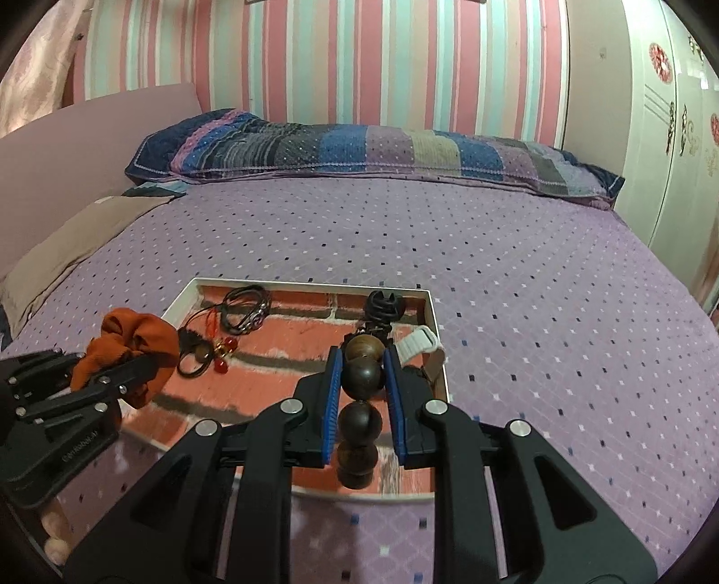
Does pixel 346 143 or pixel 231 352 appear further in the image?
pixel 346 143

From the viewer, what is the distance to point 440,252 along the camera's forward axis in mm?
478

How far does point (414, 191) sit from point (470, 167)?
270 mm

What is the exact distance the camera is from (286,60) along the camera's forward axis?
3.752 feet

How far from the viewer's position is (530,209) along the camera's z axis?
28.18 inches

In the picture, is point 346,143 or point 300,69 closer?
point 346,143

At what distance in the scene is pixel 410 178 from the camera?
862 mm

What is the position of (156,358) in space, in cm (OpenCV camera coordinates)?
(-13.3, 4.8, 14.3)

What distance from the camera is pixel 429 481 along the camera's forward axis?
0.18 m

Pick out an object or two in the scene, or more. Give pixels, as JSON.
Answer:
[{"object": "brown wooden bead bracelet", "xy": [361, 378]}]

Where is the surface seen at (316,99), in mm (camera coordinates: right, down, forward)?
(-237, -1041, 1289)

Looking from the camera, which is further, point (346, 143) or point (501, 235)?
point (346, 143)

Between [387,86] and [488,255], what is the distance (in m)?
1.26

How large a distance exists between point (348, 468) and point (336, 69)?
1.66 meters

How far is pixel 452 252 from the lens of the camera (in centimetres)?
47.9

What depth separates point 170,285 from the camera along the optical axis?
399mm

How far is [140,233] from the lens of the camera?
1.878 feet

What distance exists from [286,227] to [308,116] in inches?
45.71
